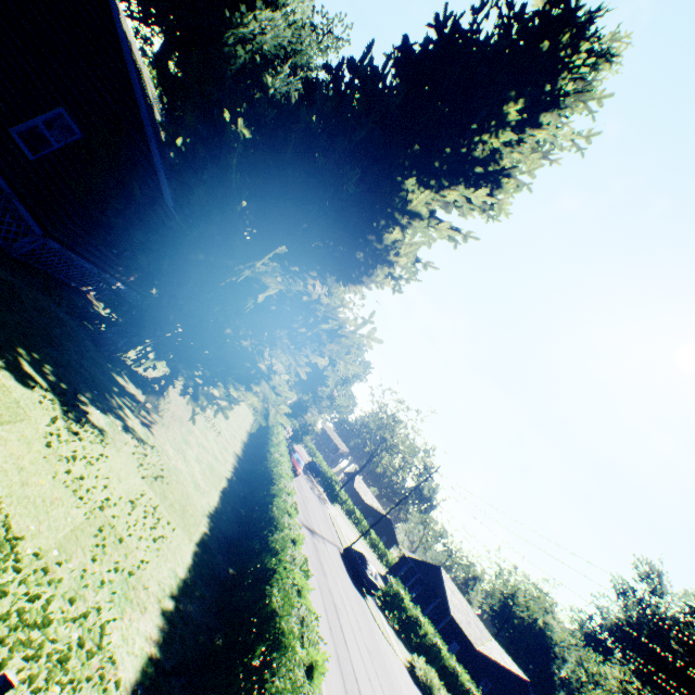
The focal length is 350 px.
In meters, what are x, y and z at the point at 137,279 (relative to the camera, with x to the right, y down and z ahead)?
(-9.33, -3.01, 15.43)

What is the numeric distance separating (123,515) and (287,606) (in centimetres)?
365

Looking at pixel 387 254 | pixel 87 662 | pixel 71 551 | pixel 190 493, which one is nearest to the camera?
pixel 87 662

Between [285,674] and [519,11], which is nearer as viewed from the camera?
[285,674]

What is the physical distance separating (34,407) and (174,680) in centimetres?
526

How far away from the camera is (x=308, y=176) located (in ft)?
36.5

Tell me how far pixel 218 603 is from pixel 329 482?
5517cm

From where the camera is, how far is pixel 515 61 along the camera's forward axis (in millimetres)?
13570

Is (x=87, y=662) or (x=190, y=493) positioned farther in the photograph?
(x=190, y=493)

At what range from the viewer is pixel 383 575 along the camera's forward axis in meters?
52.6

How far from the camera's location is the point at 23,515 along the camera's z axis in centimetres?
487

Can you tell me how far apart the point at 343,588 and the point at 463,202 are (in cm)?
2175

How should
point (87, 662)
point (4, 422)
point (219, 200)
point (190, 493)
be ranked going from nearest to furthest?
point (87, 662) → point (4, 422) → point (219, 200) → point (190, 493)

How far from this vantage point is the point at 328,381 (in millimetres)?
79812

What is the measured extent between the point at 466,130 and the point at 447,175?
1471 millimetres

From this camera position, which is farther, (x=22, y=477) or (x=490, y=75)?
(x=490, y=75)

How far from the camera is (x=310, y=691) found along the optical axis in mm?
4879

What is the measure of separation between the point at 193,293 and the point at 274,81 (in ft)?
85.6

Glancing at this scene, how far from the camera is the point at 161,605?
20.1 feet

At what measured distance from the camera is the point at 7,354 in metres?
6.84

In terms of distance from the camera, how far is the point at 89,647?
4.48m

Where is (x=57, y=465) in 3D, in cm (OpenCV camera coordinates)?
(-508, 206, 608)

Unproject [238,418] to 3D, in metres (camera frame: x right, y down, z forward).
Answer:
(-8.43, 5.49, 26.84)
